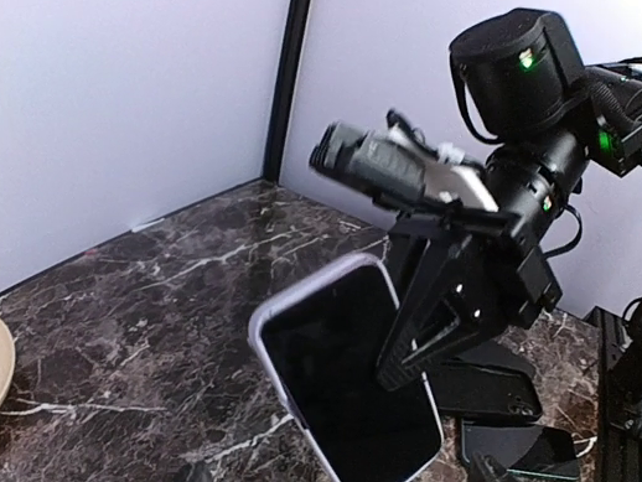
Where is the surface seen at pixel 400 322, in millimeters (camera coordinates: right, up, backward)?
(40, -41, -211)

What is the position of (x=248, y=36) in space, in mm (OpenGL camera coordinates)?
(-133, 373, -710)

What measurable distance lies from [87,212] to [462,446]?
1.891ft

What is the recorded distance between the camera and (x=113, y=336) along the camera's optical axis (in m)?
0.43

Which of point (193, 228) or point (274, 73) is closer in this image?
point (193, 228)

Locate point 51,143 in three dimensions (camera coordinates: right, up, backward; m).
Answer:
(-0.350, 0.130, -0.469)

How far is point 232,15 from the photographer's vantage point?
65.2 cm

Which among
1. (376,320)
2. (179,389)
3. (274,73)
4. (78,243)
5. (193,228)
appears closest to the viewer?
(376,320)

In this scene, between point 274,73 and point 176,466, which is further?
point 274,73

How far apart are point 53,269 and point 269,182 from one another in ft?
1.55

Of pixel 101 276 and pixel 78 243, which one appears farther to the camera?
pixel 78 243

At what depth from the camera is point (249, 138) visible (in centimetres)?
84.7

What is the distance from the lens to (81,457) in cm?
29.6

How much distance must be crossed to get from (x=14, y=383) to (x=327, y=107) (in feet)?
2.37

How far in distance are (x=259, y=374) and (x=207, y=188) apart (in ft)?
1.51

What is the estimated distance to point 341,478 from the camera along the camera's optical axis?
21.5 centimetres

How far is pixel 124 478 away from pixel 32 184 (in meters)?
0.38

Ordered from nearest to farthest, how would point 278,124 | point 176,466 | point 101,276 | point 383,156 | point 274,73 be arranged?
point 383,156 → point 176,466 → point 101,276 → point 274,73 → point 278,124

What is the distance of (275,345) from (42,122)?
46.1cm

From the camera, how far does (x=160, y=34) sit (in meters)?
0.55

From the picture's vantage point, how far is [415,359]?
0.700 ft

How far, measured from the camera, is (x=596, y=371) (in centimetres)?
51.1

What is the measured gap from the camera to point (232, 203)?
752 mm
